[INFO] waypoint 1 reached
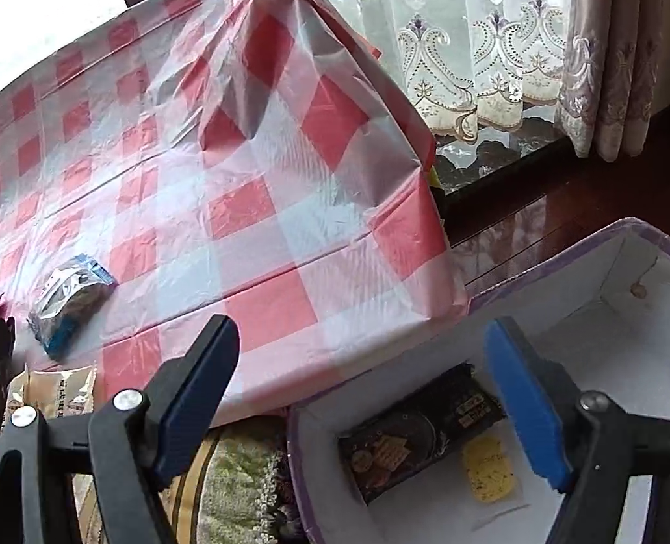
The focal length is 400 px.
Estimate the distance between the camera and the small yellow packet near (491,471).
Approximately 26.8 centimeters
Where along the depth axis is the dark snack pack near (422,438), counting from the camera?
Approximately 29.1 centimeters
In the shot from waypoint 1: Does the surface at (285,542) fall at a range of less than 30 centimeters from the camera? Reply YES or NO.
YES
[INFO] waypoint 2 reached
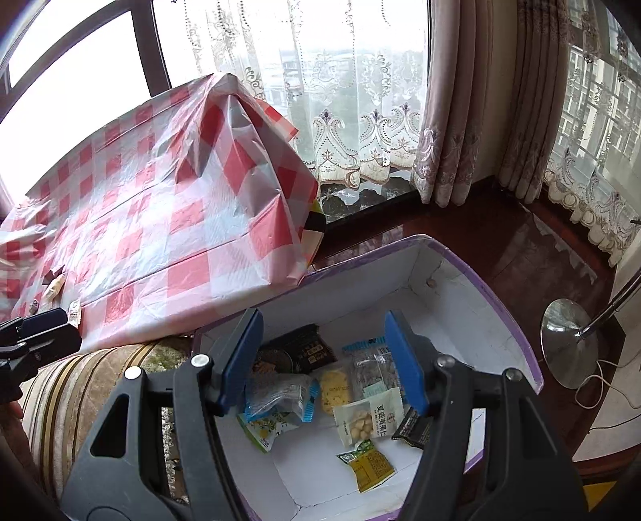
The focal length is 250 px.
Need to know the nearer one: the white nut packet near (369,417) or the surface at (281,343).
The white nut packet near (369,417)
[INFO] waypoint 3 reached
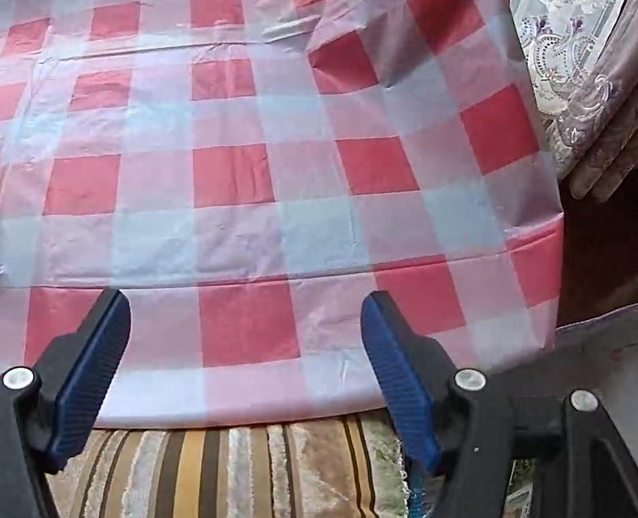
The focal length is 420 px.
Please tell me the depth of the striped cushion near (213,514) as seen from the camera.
Approximately 15.7 centimeters
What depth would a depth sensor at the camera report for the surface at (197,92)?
Approximately 32.8 centimeters
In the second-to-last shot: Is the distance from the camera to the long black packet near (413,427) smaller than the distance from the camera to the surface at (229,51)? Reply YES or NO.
YES
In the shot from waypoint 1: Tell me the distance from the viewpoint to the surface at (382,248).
Approximately 25.9 centimeters
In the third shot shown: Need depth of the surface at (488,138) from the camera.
Approximately 30.5 centimeters
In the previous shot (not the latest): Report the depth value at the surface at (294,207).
Approximately 48.8 centimeters
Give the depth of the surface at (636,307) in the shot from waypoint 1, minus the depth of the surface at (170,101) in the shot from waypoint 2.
-17.6 centimeters
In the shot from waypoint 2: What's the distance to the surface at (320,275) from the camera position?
Approximately 26.9 centimeters
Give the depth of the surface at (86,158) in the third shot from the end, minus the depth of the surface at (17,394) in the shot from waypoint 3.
40.2 centimeters
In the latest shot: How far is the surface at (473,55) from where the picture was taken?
Approximately 29.8 centimeters
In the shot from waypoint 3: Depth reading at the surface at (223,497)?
Approximately 16.5 centimeters
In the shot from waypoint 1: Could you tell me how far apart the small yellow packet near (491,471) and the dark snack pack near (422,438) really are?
Approximately 6.1 centimeters
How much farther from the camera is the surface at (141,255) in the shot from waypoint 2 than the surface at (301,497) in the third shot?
9.5 centimeters
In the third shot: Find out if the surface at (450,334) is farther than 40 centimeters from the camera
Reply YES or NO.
NO
